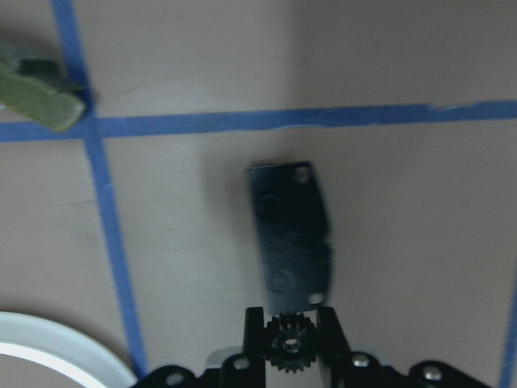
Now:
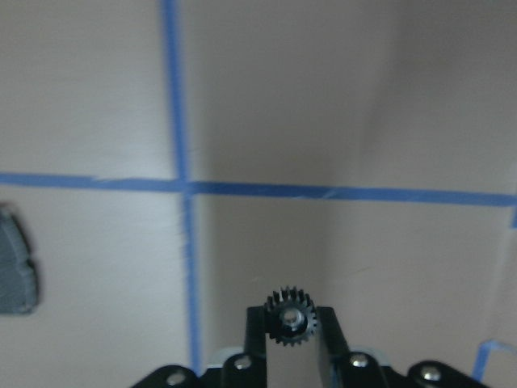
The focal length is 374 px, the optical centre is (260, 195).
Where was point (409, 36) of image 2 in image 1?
out of view
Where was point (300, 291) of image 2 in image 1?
moved
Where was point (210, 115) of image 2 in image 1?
out of view
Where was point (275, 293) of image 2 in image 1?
moved
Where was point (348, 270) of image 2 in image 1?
out of view
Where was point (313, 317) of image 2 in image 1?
on the gripper
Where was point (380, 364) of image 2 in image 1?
on the gripper
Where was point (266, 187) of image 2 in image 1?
out of view
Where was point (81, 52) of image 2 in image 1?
out of view
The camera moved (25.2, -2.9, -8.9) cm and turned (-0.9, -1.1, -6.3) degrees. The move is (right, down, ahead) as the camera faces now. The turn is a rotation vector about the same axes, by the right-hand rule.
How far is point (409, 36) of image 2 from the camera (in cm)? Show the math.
In image 1: out of view, so can't triangulate
Estimated depth ~ 23.7 cm
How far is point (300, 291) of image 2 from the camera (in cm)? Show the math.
In image 1: it moved, so can't triangulate
Estimated depth ~ 15.6 cm
